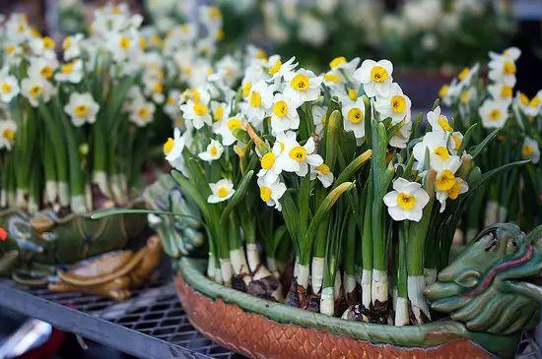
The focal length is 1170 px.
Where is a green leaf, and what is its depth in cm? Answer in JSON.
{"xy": [237, 196], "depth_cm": 100.9}
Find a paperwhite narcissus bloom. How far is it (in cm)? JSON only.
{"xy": [176, 150], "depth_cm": 105.3}
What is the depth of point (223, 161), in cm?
104.5
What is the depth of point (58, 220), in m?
1.20
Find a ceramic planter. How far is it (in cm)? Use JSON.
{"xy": [317, 329], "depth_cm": 95.6}
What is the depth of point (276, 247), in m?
1.07
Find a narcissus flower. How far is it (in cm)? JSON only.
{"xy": [406, 201], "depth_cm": 91.7}
